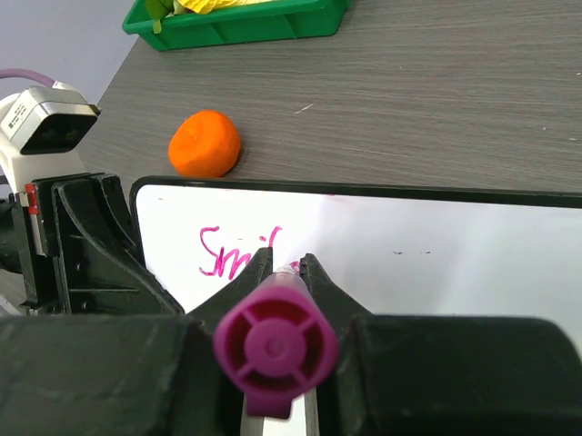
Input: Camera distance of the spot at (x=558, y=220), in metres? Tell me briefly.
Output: I'd say 0.138 m.
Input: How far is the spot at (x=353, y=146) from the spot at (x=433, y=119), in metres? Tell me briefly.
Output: About 0.079 m apart.
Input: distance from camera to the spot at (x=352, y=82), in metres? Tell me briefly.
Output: The depth is 0.393 m.
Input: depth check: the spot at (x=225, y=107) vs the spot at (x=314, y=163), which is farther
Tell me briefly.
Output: I'd go with the spot at (x=225, y=107).
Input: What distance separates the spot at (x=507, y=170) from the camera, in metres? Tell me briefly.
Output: That's 0.289 m.
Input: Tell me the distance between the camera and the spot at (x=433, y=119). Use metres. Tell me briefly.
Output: It's roughly 0.334 m from the lens.
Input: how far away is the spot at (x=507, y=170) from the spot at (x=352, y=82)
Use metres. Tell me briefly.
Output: My estimate is 0.188 m.
